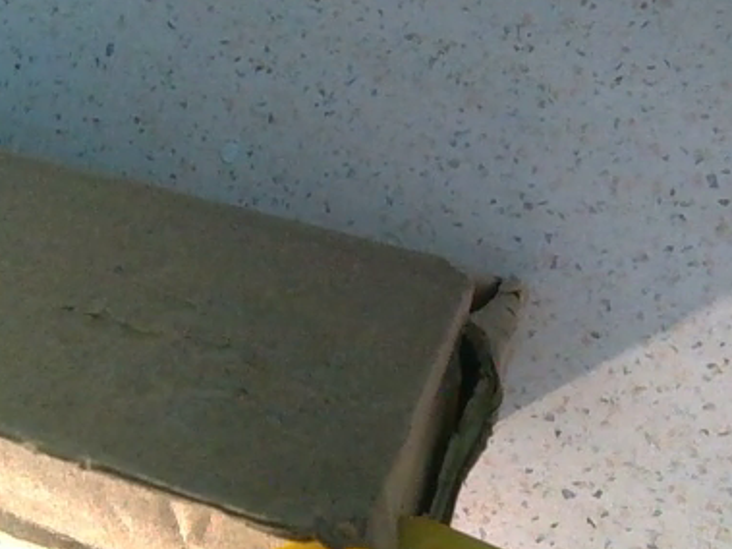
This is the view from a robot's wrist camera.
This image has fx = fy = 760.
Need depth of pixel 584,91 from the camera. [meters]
About 0.249 m.
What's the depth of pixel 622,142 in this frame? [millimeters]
Approximately 247 mm.
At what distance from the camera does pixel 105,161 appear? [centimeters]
Close to 29.2 cm.
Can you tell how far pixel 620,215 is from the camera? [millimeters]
247 mm, roughly.
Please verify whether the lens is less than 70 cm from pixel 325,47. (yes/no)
Yes.
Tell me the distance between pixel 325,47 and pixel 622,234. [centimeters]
Best guess: 12.2 cm.
